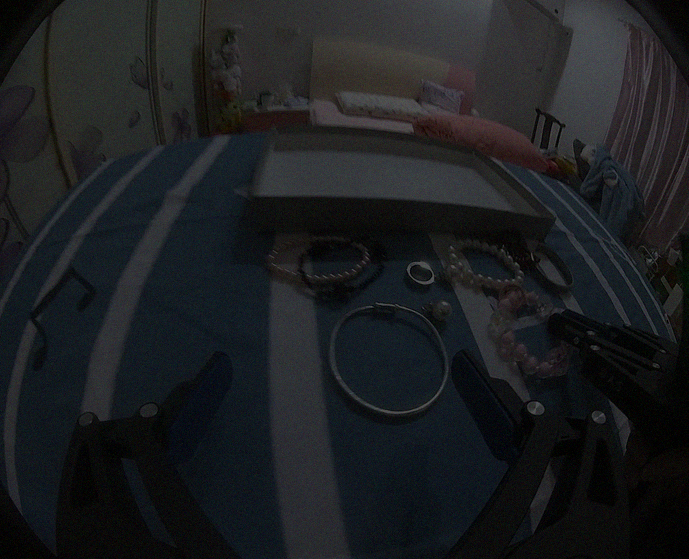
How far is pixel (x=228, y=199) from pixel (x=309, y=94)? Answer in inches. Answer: 80.1
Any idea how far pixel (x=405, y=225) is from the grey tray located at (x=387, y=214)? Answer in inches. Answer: 0.8
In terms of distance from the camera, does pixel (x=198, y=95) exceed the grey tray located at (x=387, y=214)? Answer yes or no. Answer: Yes.
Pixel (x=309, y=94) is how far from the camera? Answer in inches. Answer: 67.2
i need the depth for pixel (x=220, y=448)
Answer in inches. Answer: 3.8
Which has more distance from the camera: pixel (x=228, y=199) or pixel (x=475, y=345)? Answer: pixel (x=228, y=199)
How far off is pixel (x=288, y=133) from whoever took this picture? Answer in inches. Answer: 12.3
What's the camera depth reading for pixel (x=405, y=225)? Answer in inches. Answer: 8.3
